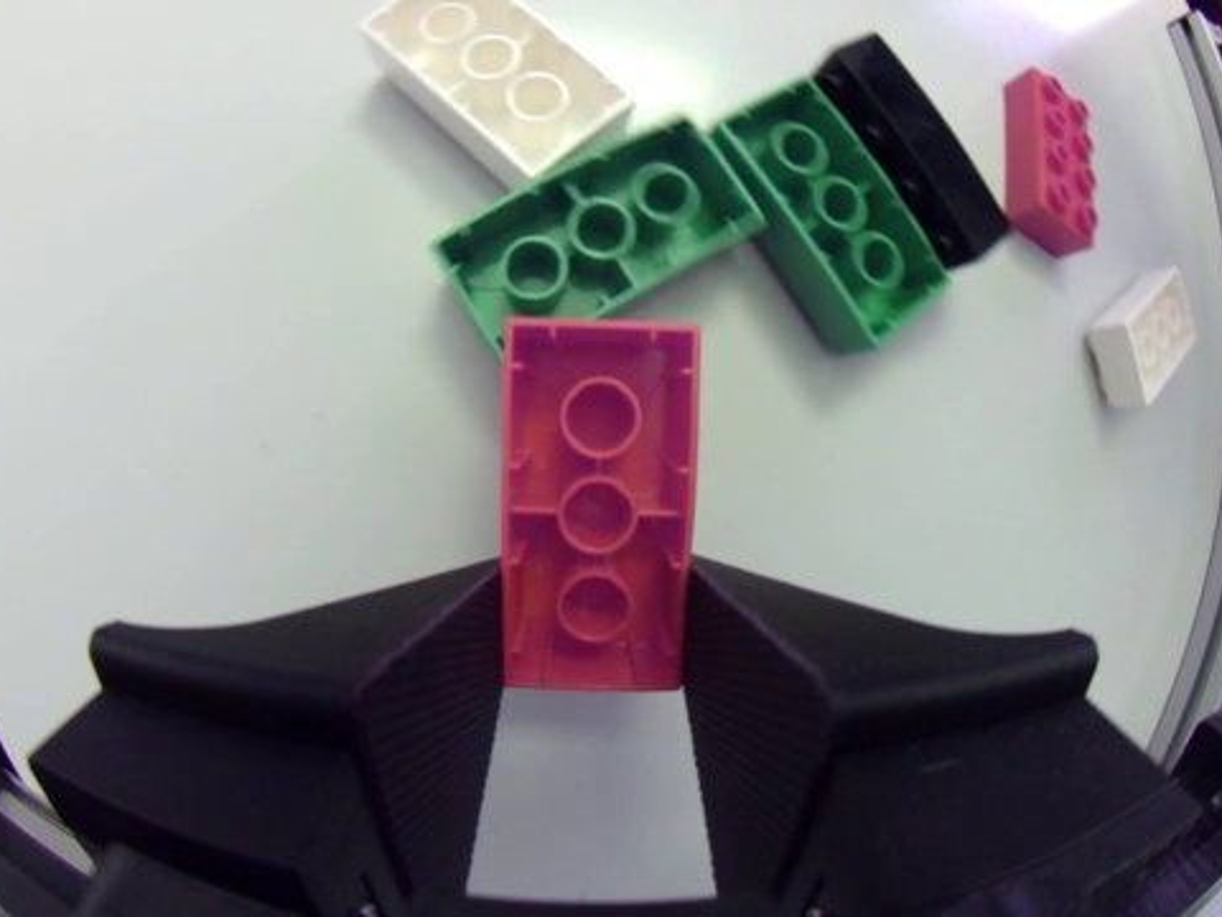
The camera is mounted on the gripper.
(1) Before I do anything, I need to know how wide the red brick at (596, 497) is.
Solution: 3.2 cm
(2) What distance is the red brick at (596, 497) from the camera at?
Solution: 9.6 cm
(3) How far back from the lens is the dark green brick at (596, 235)?
Solution: 11.8 cm
(4) Find the distance between the white brick at (495, 75) and the camera.
Solution: 11.4 cm
